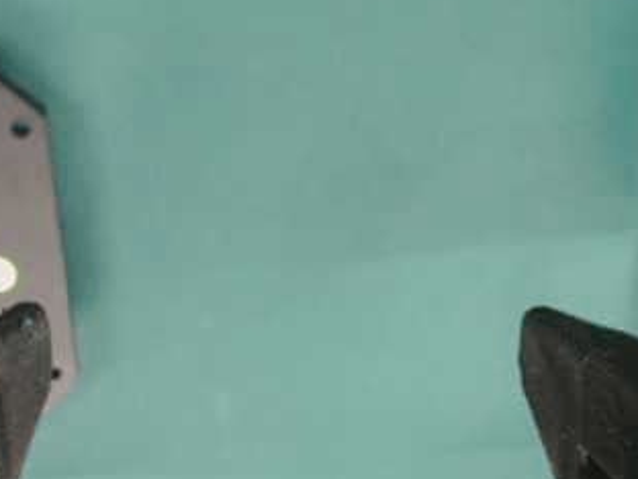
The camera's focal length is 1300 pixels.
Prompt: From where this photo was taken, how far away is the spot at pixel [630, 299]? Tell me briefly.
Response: 0.432 m.

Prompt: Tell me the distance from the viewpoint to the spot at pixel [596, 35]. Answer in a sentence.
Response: I'd estimate 0.391 m.

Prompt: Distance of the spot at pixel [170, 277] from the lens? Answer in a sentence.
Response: It's 0.409 m away.

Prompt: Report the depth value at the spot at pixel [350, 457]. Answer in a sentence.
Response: I'd say 0.446 m.

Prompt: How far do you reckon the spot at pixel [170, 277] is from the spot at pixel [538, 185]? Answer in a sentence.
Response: It comes to 0.119 m.

